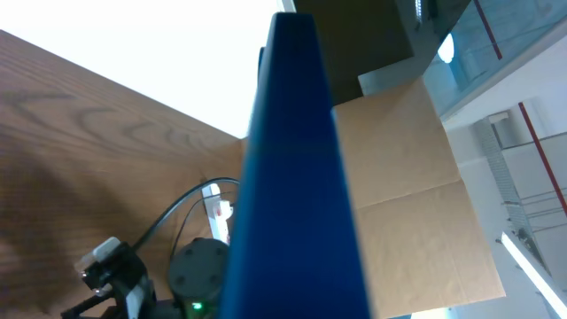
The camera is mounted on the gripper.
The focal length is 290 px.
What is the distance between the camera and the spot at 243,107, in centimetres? 91.2 cm
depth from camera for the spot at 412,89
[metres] 1.070 m
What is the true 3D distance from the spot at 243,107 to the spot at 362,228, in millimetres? 618 mm
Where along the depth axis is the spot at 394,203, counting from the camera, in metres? 1.056 m
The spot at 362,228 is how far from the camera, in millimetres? 1076 mm
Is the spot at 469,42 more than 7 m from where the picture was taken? no
